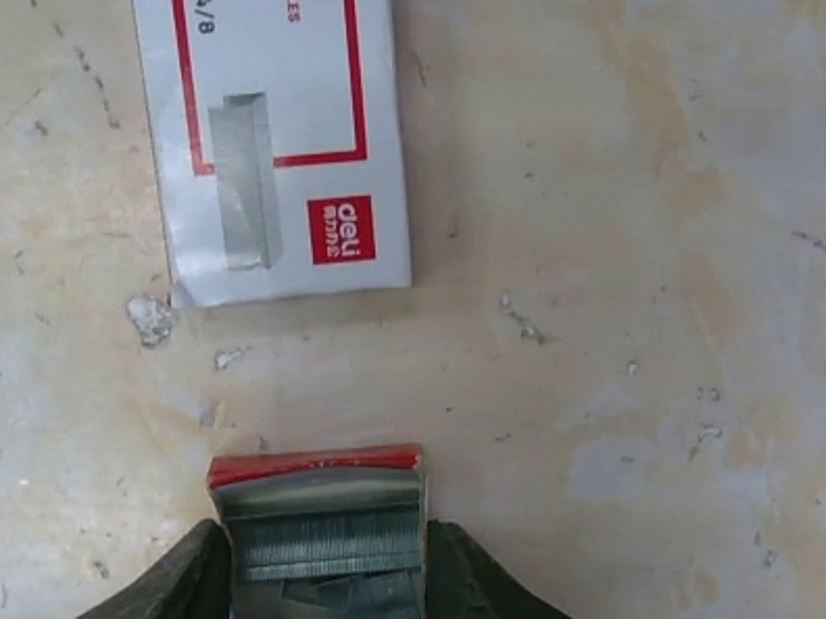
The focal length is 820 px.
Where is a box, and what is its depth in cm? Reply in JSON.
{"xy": [263, 15], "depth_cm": 12.0}
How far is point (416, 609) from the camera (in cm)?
14.6
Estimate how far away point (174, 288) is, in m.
0.141
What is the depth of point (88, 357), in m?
0.144
